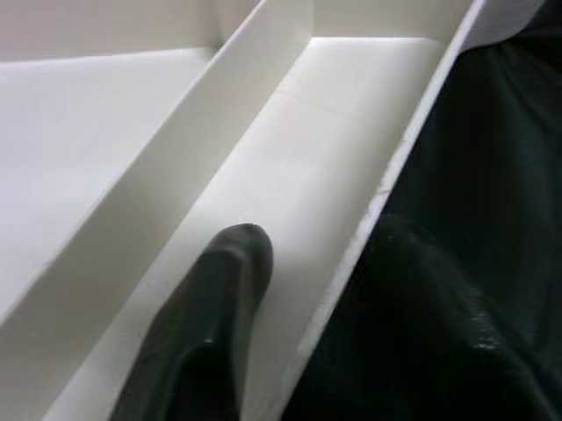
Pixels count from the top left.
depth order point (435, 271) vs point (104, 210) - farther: Point (104, 210).
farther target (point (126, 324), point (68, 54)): Point (68, 54).
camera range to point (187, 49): 19.6 cm.
